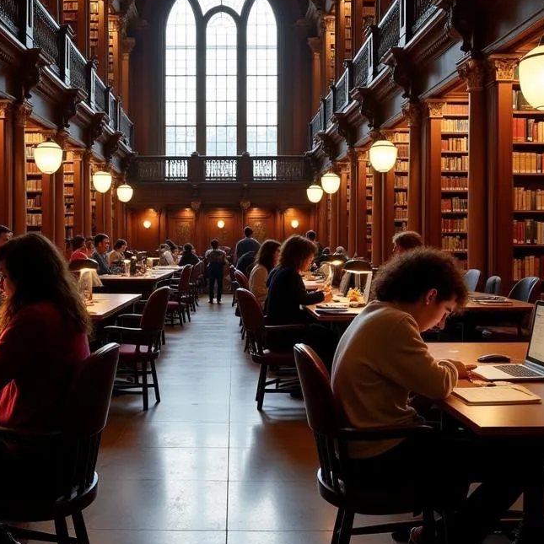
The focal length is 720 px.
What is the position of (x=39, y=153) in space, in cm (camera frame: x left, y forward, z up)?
(256, 774, 131)

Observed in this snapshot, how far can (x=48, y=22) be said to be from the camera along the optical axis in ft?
31.1

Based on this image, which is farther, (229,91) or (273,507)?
(229,91)

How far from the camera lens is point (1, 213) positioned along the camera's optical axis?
823cm

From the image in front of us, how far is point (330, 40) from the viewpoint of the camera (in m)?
16.9

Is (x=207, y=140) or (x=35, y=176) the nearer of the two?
(x=35, y=176)

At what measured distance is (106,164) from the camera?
48.0 ft

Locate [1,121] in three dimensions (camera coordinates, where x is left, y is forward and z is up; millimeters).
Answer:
(3158, 8145, 1760)

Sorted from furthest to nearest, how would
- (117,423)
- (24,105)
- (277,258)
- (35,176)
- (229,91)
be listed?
(229,91) → (35,176) → (24,105) → (277,258) → (117,423)

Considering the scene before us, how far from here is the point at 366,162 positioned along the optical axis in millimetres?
12874

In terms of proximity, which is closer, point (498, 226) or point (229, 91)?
point (498, 226)

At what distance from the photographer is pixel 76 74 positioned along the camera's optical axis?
37.1 feet

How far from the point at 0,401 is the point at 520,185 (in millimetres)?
5955

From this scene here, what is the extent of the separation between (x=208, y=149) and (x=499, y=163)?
45.6 feet

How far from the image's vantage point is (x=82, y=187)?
41.1ft

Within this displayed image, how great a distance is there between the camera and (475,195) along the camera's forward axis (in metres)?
6.92

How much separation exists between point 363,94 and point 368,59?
0.58 meters

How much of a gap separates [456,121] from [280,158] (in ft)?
30.9

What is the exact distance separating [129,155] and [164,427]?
13.5m

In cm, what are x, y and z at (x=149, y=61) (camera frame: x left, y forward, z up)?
(334, 1933, 577)

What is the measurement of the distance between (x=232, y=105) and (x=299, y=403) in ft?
50.6

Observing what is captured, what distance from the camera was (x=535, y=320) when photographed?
9.76 feet

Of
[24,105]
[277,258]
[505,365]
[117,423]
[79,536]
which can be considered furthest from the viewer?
[24,105]
